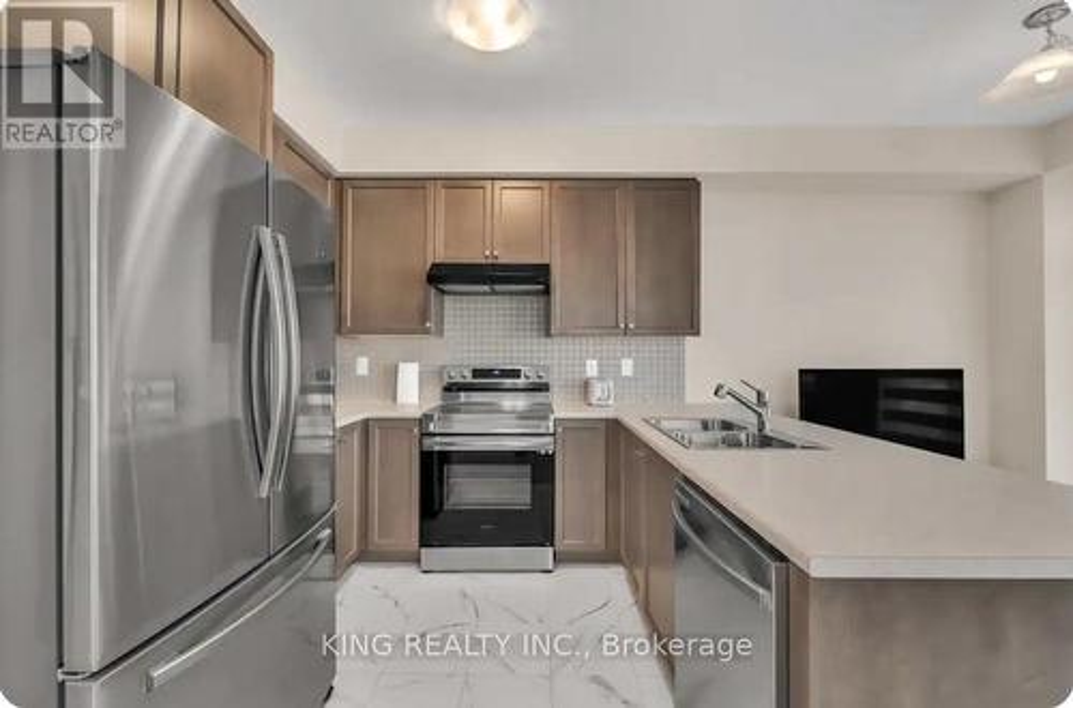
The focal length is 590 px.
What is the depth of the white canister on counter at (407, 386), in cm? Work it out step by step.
Edges: (408, 361), (407, 406)
True span: about 28.5 cm
Span in pixels = sqrt((408 - 407)^2 + (406 - 361)^2) = 45 px
Depth = focal length * true span / span in pixels = 590 * 28.5 / 45 = 373.7 cm
